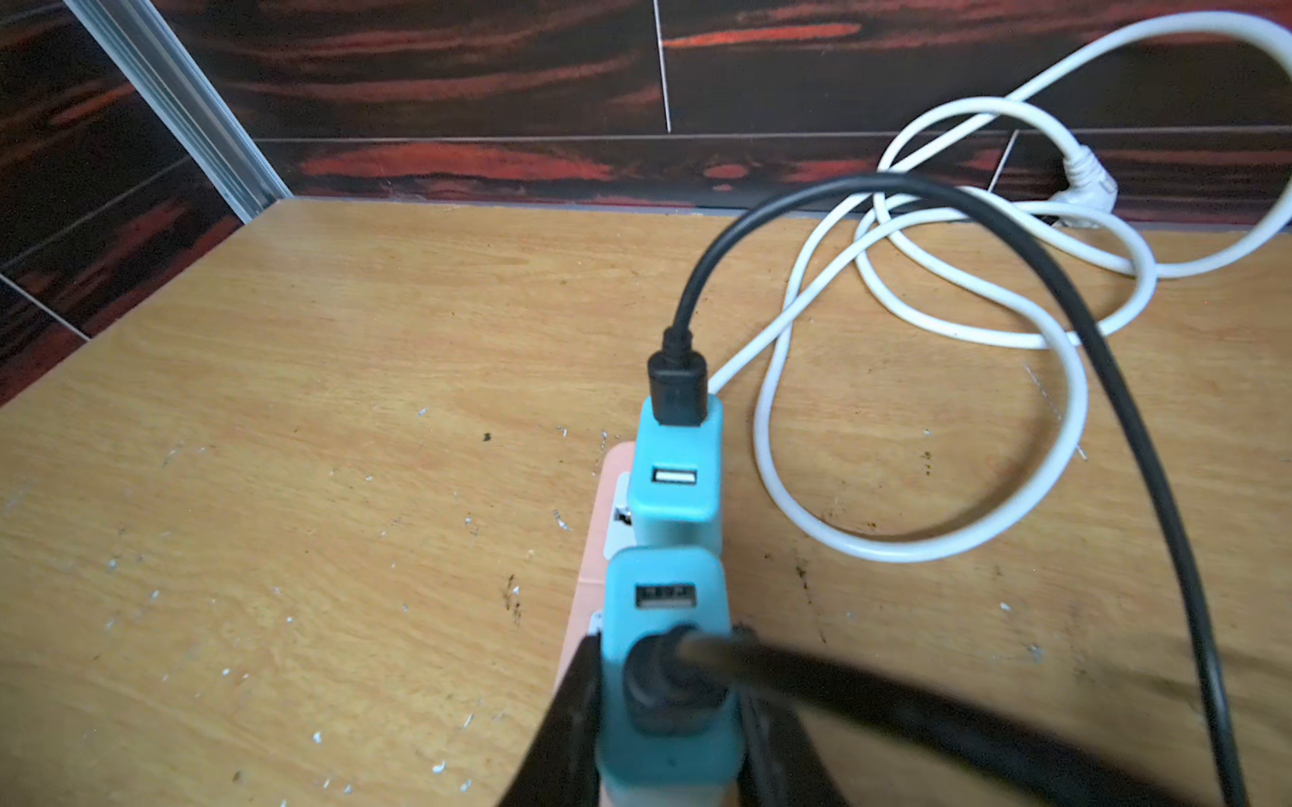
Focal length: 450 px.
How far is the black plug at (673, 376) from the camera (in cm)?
11.1
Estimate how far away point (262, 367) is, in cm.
30.2
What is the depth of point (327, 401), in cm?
27.4
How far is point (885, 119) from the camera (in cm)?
28.9
